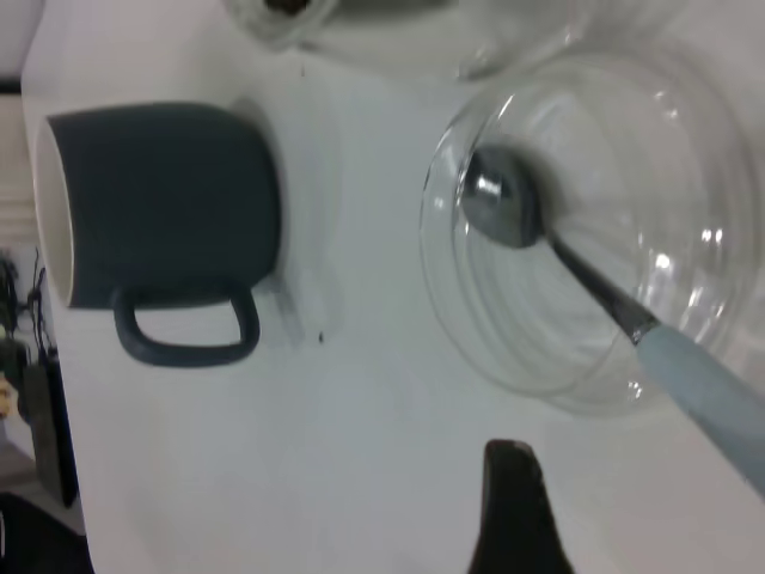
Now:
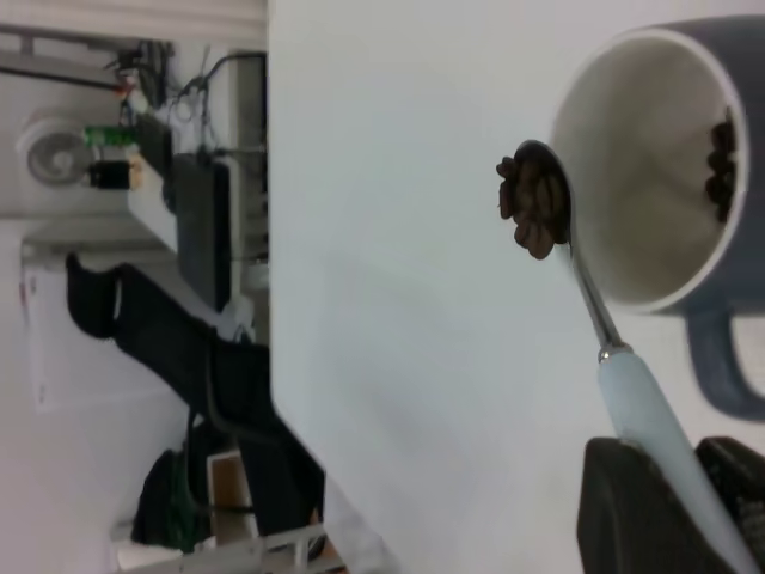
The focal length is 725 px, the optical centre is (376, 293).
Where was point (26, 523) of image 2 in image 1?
out of view
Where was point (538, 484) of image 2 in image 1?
[215, 530]
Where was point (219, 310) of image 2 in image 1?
[67, 505]
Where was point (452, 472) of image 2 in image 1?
[181, 556]
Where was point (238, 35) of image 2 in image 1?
[18, 234]
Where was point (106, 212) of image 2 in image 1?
out of view
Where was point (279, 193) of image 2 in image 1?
[64, 361]
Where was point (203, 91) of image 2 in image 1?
[37, 300]
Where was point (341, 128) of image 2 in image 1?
hidden
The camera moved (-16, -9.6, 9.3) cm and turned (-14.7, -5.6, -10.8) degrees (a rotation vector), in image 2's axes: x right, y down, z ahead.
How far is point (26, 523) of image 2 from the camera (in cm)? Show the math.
Same point in image 1: out of view, so can't triangulate
Depth: about 304.4 cm
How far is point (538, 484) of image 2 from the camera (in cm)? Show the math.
Same point in image 1: (215, 530)
Lens distortion: small
With the camera's turn undone = (215, 530) rotated by (14.7, 5.6, 10.8) degrees = (271, 309)
Parallax in x = 271 - 538 = -267 px
Pixels from centre = 271 - 376 = -105 px
Depth = (focal length * move right - pixels from centre * move ahead) / parallax = (725 * (-16) - (-105) * 9.3) / (-267) = (-11600 - (-976.5)) / (-267) = -10623.5 / (-267) = 39.8 cm
